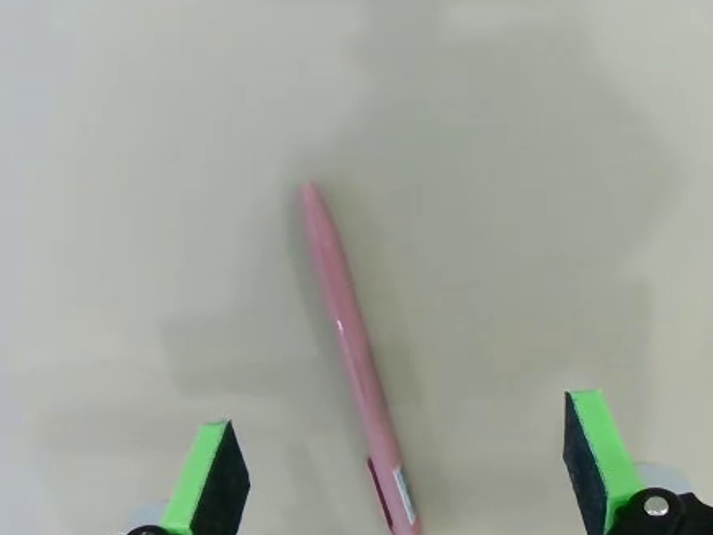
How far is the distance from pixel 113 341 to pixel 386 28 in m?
0.139

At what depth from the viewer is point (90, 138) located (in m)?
0.174

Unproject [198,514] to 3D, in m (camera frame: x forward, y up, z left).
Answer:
(0.108, -0.049, 0.032)

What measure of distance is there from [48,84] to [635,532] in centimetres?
19.9

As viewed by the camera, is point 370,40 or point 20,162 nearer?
point 370,40

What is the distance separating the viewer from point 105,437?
215 mm

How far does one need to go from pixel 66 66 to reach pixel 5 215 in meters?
0.060

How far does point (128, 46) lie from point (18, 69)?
4.4 cm

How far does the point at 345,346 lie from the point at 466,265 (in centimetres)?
4.5

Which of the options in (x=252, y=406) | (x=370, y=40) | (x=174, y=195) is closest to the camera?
(x=370, y=40)

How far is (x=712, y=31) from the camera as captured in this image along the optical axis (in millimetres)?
141

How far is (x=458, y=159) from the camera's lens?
0.538ft

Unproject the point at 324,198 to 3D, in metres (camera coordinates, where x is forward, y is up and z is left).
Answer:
(0.173, 0.020, 0.009)

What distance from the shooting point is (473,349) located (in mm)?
184

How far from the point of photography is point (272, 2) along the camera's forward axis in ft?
0.506

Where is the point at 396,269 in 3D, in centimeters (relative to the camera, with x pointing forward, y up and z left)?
(17.7, -0.1, -1.2)

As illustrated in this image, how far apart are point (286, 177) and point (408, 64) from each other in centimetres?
4.8

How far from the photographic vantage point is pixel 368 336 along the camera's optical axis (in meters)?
0.186

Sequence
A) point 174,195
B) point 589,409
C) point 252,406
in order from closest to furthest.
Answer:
point 589,409 < point 174,195 < point 252,406

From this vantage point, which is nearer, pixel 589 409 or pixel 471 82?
pixel 589 409

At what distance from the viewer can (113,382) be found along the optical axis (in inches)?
8.06

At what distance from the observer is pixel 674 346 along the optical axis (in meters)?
0.175

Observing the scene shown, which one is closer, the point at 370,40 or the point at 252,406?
the point at 370,40
